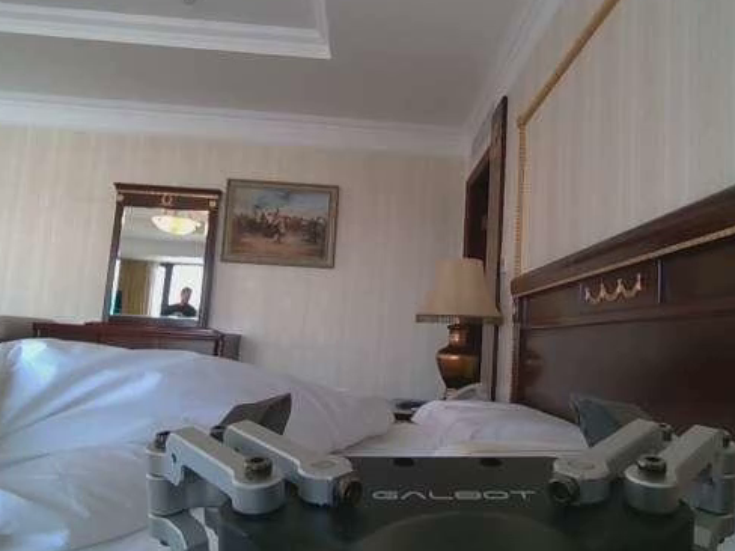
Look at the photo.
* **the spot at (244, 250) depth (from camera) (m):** 4.25
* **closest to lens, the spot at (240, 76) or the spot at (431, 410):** spot at (431, 410)
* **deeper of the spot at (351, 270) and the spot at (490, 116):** spot at (351, 270)
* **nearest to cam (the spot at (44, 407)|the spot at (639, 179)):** spot at (44, 407)
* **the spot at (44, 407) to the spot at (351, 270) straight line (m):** 3.30
